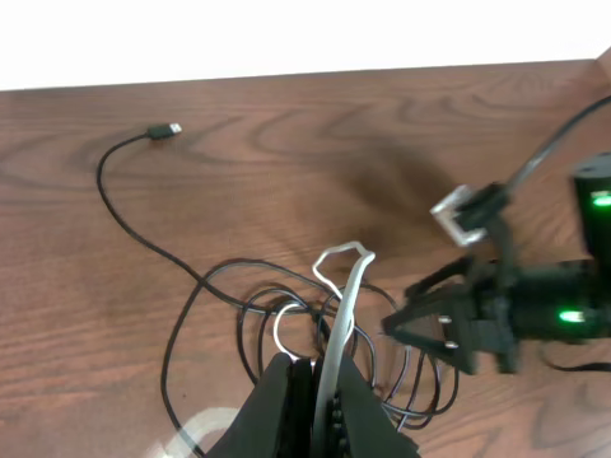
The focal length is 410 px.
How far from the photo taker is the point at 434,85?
0.682 metres

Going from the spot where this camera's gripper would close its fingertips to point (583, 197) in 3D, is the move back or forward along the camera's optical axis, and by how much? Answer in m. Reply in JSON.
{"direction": "forward", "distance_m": 0.151}

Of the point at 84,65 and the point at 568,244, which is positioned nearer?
the point at 84,65

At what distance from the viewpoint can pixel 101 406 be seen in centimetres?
37.9

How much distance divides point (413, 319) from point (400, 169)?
0.314 metres

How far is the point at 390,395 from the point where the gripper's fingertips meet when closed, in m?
0.406

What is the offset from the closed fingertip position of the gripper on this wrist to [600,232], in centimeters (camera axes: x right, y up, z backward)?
(17.9, 3.2, -15.2)

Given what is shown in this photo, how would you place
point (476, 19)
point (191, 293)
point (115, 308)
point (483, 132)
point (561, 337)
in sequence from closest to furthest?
point (561, 337) < point (115, 308) < point (191, 293) < point (476, 19) < point (483, 132)

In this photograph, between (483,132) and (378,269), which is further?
(483,132)

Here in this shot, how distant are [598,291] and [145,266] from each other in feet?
1.314

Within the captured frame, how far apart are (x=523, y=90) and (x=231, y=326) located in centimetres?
67.4

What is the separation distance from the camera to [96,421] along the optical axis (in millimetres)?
374

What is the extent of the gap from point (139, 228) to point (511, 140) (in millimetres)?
594

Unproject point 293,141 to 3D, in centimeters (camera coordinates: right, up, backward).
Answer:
(-1.6, 11.7, -55.6)

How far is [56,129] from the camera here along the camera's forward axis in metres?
0.469

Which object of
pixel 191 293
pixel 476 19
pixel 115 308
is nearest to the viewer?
pixel 115 308

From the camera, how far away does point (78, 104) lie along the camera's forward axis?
488 millimetres

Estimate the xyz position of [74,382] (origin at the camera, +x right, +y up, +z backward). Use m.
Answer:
(-0.213, -0.141, -0.381)

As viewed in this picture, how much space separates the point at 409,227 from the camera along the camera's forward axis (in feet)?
1.825

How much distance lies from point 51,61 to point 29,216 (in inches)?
6.85

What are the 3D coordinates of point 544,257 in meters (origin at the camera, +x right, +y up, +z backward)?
(0.354, -0.043, -0.604)

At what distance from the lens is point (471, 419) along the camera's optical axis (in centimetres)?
47.7

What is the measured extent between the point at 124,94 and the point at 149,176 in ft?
0.384

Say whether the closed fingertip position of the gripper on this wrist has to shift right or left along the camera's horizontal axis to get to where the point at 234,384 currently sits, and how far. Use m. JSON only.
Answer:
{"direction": "left", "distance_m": 0.072}

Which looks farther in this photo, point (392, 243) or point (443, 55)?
point (443, 55)

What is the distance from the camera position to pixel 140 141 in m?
0.492

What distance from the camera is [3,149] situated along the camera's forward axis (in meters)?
0.443
